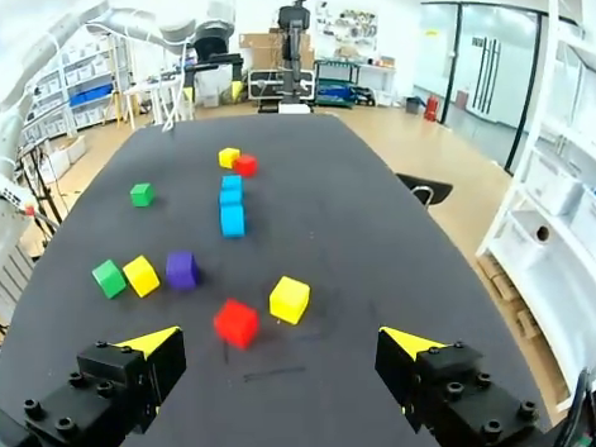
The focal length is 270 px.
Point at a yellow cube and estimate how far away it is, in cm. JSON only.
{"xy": [289, 300], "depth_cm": 25.2}
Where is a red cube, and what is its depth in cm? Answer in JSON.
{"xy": [235, 322], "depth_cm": 23.2}
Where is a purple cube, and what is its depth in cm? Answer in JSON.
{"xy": [182, 269], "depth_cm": 27.6}
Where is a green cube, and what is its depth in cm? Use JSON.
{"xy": [109, 277], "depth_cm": 26.1}
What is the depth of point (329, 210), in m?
0.414
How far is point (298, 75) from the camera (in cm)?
233.6
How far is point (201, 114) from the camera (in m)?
3.421
